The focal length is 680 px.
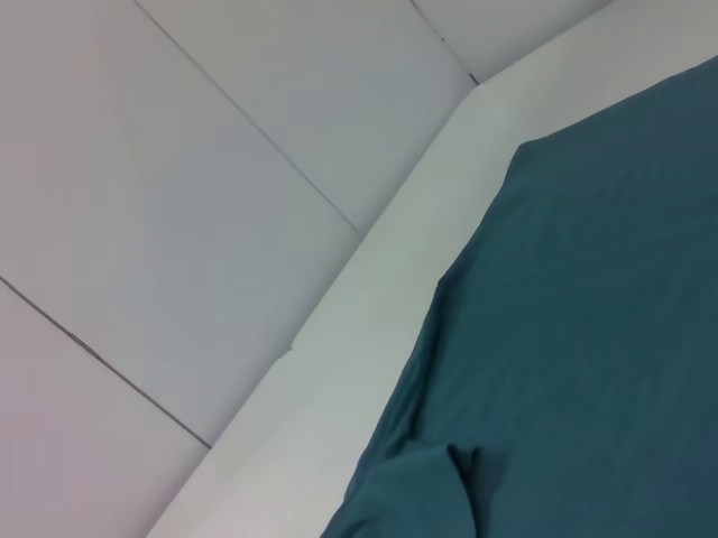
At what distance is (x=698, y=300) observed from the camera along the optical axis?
15.70 inches

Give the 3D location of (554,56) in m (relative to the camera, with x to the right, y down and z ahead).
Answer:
(0.269, -0.307, 0.975)

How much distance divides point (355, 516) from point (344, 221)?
24.08 inches

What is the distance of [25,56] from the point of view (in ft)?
2.65

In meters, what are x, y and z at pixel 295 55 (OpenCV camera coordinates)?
(-0.104, -0.322, 1.015)

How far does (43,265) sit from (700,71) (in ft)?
2.35

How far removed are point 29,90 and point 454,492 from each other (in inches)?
27.05

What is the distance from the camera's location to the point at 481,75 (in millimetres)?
1169

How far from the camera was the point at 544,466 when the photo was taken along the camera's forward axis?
0.39m

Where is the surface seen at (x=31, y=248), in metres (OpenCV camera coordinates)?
(-0.384, -0.027, 0.791)

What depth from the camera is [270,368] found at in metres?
0.91

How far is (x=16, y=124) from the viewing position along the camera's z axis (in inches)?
31.30

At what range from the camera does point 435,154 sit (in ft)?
3.50

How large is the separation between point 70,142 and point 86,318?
213 millimetres

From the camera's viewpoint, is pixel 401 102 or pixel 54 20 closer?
pixel 54 20

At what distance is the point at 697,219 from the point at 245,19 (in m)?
0.73

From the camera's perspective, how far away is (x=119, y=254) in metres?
0.84

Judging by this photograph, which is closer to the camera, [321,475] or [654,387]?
[654,387]

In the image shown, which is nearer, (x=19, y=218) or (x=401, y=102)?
(x=19, y=218)

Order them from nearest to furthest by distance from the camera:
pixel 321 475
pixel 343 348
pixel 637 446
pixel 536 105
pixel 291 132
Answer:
pixel 637 446 < pixel 321 475 < pixel 343 348 < pixel 536 105 < pixel 291 132

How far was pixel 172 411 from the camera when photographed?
85.4 cm

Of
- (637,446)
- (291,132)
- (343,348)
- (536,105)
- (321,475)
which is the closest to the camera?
(637,446)

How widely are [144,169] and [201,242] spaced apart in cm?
11.6
